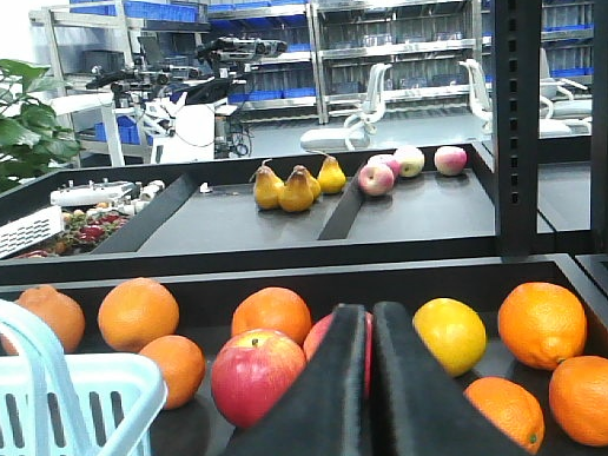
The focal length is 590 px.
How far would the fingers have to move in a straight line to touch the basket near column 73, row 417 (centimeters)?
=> 26.1 cm.
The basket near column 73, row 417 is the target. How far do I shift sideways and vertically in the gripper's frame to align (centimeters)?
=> 15.3 cm left; 14.8 cm down.
